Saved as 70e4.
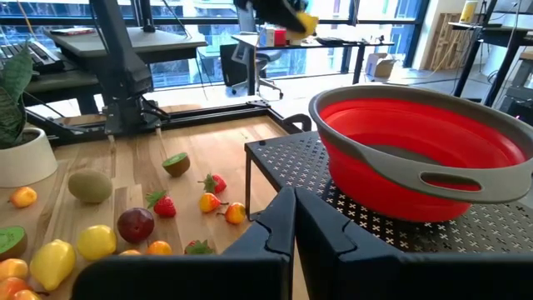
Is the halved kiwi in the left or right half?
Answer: left
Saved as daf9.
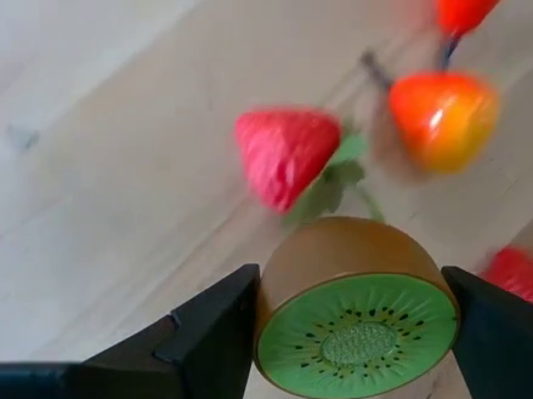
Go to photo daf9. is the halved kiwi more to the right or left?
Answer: right
